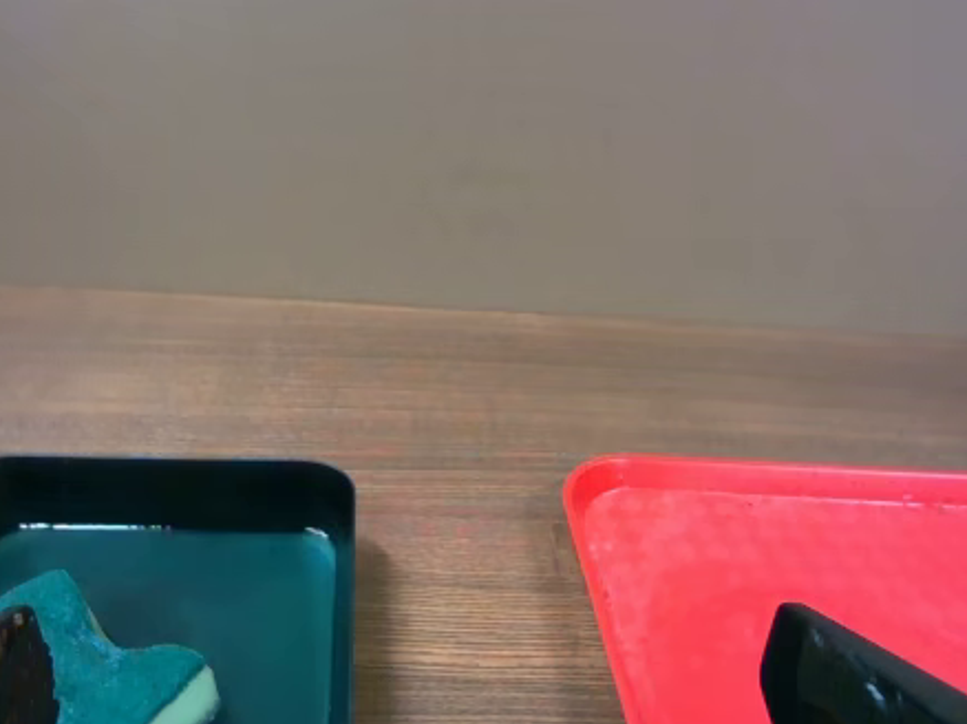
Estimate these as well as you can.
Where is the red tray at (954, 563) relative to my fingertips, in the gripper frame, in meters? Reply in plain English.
The TCP reaches the red tray at (954, 563) after a tool-frame translation of 0.284 meters to the right, 0.170 meters down and 0.222 meters forward.
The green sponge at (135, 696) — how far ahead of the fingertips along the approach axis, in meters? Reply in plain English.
Moving straight along its axis, the tool tip reaches the level of the green sponge at (135, 696) after 0.097 meters.
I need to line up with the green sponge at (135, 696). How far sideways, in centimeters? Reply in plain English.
The left/right displacement of the green sponge at (135, 696) relative to the tool tip is 9.1 centimeters to the left.
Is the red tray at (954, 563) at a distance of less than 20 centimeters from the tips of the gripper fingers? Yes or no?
no
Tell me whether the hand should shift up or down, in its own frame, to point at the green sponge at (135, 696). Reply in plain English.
For pointing at the green sponge at (135, 696), the required vertical shift in the gripper frame is down.
